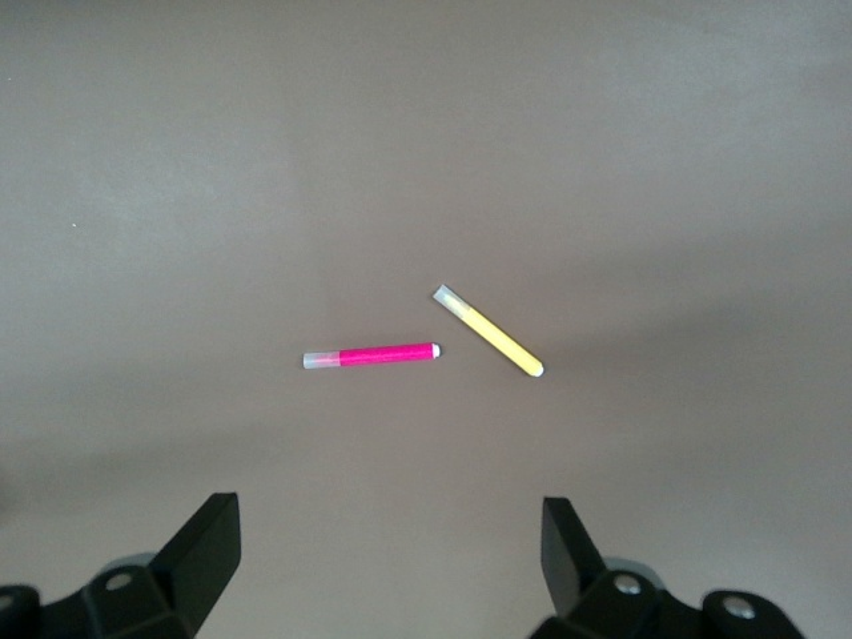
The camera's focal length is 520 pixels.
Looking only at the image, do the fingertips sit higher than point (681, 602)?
Yes.
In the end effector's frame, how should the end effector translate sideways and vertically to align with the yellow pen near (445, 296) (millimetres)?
Go 29 mm to the right and 45 mm up.
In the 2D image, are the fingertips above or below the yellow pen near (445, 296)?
The fingertips appear below the yellow pen near (445, 296) in the 2D image.
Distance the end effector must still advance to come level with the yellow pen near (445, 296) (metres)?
0.339 m in the pointing direction.
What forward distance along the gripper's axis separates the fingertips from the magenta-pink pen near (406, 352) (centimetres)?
Around 34.6 cm to go.
